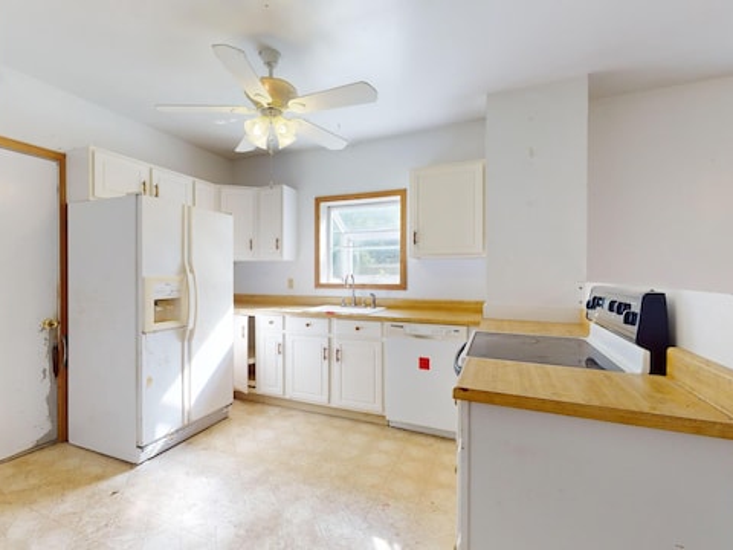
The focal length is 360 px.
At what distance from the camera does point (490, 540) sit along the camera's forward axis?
1.11 m

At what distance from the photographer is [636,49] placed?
228cm

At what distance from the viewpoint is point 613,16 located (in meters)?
1.97

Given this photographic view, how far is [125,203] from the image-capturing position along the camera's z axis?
86.0 inches

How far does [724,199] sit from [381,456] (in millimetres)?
2852

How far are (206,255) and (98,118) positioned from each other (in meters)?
1.37

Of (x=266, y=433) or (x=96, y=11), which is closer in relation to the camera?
(x=96, y=11)

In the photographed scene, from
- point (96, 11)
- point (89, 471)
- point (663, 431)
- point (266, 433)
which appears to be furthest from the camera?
point (266, 433)

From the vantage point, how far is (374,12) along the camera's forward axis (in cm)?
182

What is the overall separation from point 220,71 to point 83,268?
1.61 m

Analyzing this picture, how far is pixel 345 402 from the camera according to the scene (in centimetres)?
299

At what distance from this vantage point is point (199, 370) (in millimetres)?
2614

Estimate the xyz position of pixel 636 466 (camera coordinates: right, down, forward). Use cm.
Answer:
(68, 49, 102)

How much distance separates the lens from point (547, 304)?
2.65 metres

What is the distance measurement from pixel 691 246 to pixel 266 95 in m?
2.97

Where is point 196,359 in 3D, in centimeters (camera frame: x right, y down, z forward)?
(-129, 63, 259)

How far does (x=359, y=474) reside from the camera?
7.28 feet

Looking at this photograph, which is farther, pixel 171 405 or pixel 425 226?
pixel 425 226

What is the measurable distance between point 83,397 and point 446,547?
95.6 inches

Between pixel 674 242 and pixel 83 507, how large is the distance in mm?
4018

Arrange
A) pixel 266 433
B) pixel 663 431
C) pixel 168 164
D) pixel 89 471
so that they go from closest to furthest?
pixel 663 431 < pixel 89 471 < pixel 266 433 < pixel 168 164

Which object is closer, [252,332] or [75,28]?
[75,28]

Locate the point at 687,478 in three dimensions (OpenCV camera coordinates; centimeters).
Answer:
(78, 50, 98)
